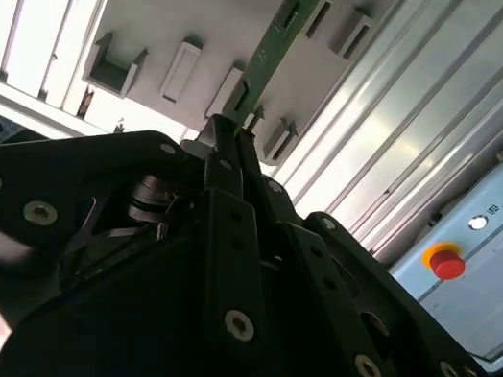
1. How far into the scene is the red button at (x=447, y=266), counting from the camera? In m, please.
Somewhere near 0.372 m.
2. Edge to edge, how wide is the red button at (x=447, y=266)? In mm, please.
Looks like 31 mm.
